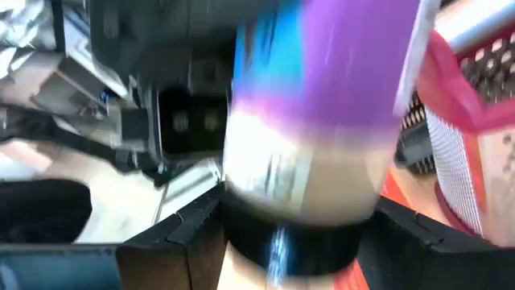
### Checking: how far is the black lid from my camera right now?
Maybe 3 in.

